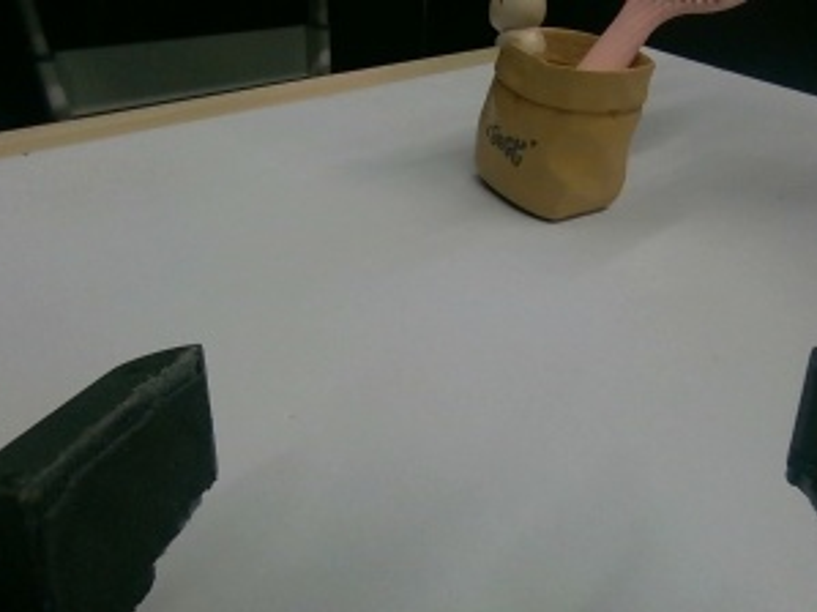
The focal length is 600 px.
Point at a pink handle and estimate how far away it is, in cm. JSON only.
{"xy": [632, 31], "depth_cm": 29.3}
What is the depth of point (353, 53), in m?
1.920
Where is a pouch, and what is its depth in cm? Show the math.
Location: (566, 129)
Edges: (485, 104), (630, 143)
Apparent span = √((630 − 485)² + (143 − 104)²) = 150 px
True span ≈ 7.7 cm
Depth = focal length × true span ÷ apparent span = 600 × 7.7 ÷ 150 = 30.8 cm
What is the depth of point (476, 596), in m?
0.153
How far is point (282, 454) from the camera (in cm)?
18.1
